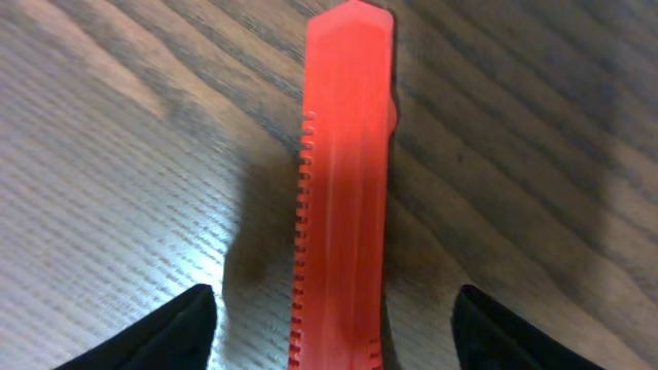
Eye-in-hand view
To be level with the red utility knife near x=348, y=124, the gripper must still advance 0.6 inches.
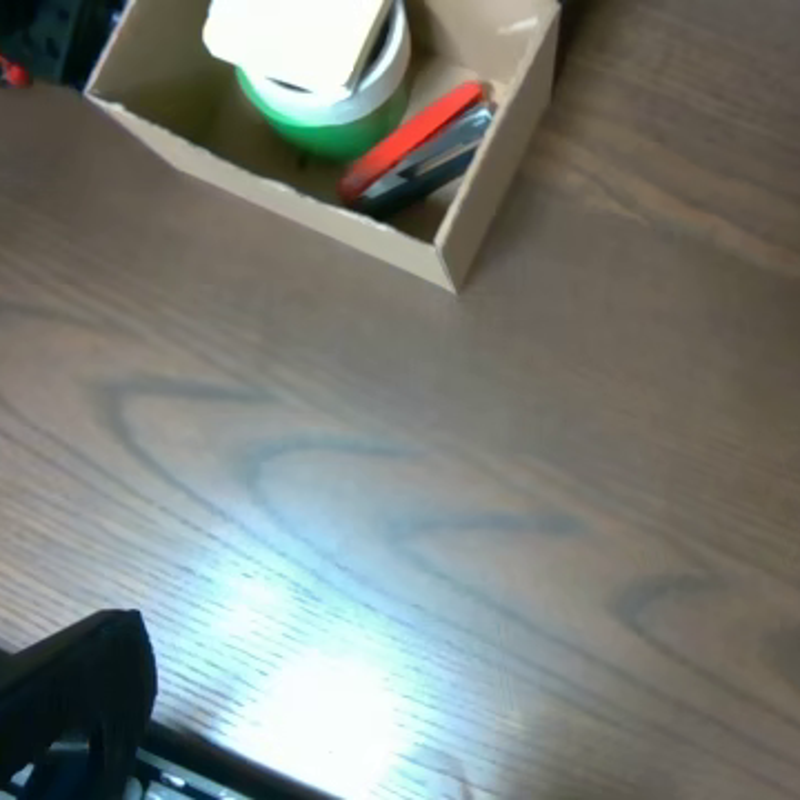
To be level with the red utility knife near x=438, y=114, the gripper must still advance 14.6 inches.
